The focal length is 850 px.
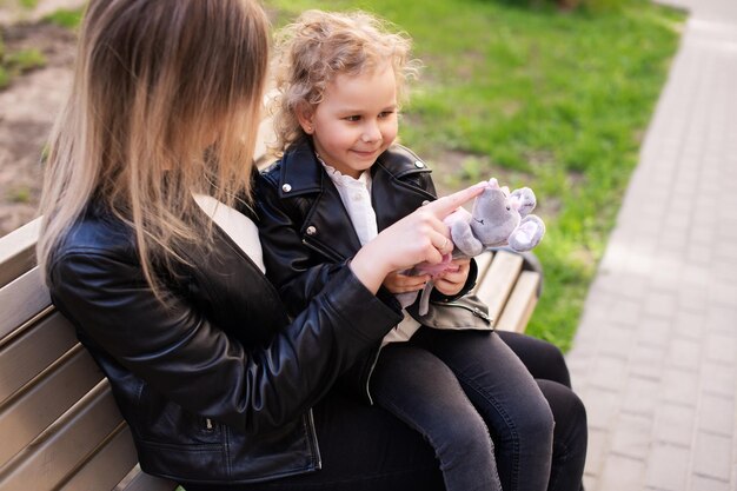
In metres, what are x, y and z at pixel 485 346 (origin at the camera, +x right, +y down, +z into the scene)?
(0.29, 0.25, 2.13)

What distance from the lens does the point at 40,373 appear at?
172 centimetres

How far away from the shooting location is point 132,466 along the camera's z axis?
1.98 metres

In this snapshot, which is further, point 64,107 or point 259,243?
point 259,243

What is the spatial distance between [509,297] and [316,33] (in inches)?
54.5

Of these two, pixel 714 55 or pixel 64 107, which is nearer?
pixel 64 107

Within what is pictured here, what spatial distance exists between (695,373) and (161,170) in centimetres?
273

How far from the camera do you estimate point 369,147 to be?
209 cm

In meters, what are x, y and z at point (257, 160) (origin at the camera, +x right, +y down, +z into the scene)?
(-0.36, -0.27, 2.73)

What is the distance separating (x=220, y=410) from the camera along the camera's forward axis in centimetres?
167

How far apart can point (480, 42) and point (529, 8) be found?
167cm

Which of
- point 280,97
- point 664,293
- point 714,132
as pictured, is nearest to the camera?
point 280,97

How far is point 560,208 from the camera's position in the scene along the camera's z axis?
4.96m

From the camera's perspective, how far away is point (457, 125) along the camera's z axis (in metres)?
5.84

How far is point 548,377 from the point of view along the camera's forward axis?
2.50m

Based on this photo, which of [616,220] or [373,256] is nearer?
[373,256]

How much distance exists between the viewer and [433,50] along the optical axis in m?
7.42

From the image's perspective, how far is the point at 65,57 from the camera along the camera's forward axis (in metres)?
6.04

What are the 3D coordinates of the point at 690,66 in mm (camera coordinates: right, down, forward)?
(2916, -1621, 7723)

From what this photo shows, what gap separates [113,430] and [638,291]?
2.98m

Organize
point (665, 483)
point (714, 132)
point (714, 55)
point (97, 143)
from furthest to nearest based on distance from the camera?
point (714, 55)
point (714, 132)
point (665, 483)
point (97, 143)

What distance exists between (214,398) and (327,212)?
586mm

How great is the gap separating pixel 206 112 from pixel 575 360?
2.50 metres
